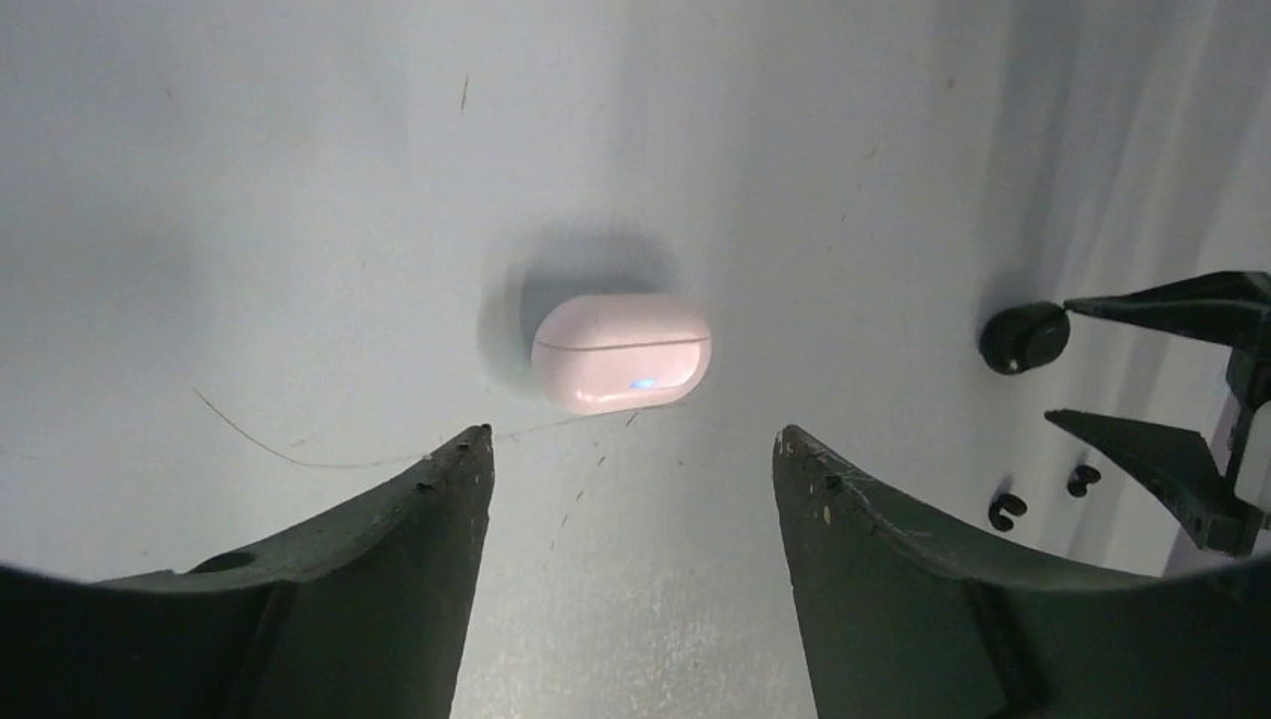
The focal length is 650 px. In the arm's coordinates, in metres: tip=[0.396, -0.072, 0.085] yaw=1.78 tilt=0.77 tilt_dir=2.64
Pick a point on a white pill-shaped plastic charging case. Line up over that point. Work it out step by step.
White pill-shaped plastic charging case: at (619, 355)
Spot straight below the gripper: (509, 357)
Error right in the picture: about 0.027 m
Error up in the picture: about 0.002 m
Picture right, in the arm's axes = (cos(yaw), sin(yaw)) = (cos(1.78), sin(1.78)) = (-0.208, 0.978)
Picture up, in the arm's axes = (-sin(yaw), cos(yaw)) = (-0.978, -0.208)
Move = error right * picture right + error up * picture up = 0.027 * (-0.208, 0.978) + 0.002 * (-0.978, -0.208) = (-0.008, 0.026) m
Target = tip + move = (0.396, -0.072) + (-0.008, 0.026) = (0.388, -0.046) m
Length of the move = sqrt((-0.008)^2 + 0.026^2) = 0.027 m
Lined up before the move (within 0.02 m)? 0.027 >= 0.02, so no
